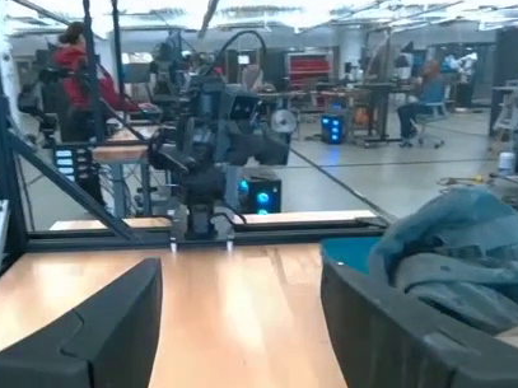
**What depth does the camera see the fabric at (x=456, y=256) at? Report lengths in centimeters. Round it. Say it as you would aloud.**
forty-one centimetres

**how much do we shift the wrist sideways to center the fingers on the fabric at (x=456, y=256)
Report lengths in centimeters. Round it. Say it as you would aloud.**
twenty-four centimetres right

